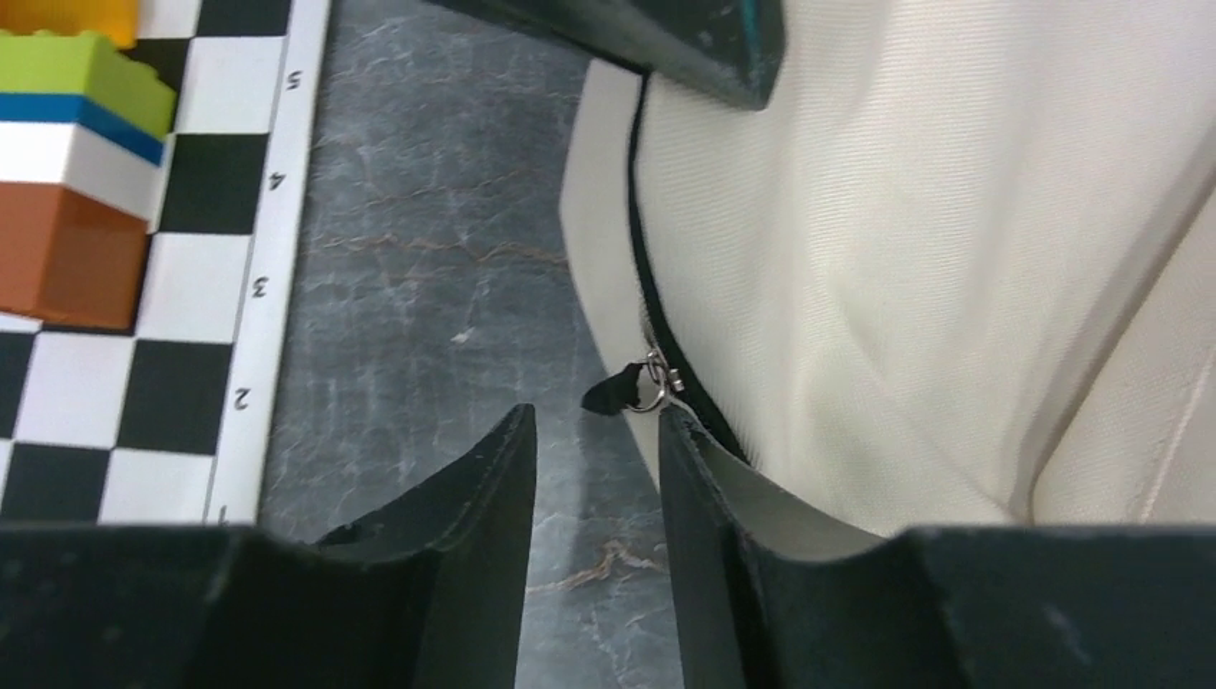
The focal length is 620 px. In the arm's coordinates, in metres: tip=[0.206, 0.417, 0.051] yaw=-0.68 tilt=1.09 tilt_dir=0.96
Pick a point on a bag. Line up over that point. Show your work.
Bag: pixel (905, 254)
Where the gripper would land: (615, 427)
Gap right in the image ~ 0.077 m
Gap up in the image ~ 0.042 m
Image right, in the arm's axes = (cos(yaw), sin(yaw)) = (cos(-0.68), sin(-0.68)) = (0.778, -0.629)
Image up, in the arm's axes = (-sin(yaw), cos(yaw)) = (0.629, 0.778)
Move = gap right * image right + gap up * image up = 0.077 * (0.778, -0.629) + 0.042 * (0.629, 0.778) = (0.086, -0.016) m
Goal = tip + move = (0.206, 0.417) + (0.086, -0.016) = (0.292, 0.401) m
Length of the move = sqrt(0.086**2 + (-0.016)**2) = 0.087 m
Already lined up (within 0.02 m)? 0.087 >= 0.02, so no
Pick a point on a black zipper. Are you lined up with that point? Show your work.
Black zipper: pixel (610, 398)
Where the gripper would land: (615, 427)
Gap right in the image ~ -0.001 m
Gap up in the image ~ 0.009 m
Image right, in the arm's axes = (cos(yaw), sin(yaw)) = (cos(-0.68), sin(-0.68)) = (0.778, -0.629)
Image up, in the arm's axes = (-sin(yaw), cos(yaw)) = (0.629, 0.778)
Move = gap right * image right + gap up * image up = -0.001 * (0.778, -0.629) + 0.009 * (0.629, 0.778) = (0.005, 0.008) m
Goal = tip + move = (0.206, 0.417) + (0.005, 0.008) = (0.211, 0.425) m
Length of the move = sqrt(0.005**2 + 0.008**2) = 0.009 m
Lined up (within 0.02 m)? 0.009 < 0.02, so yes
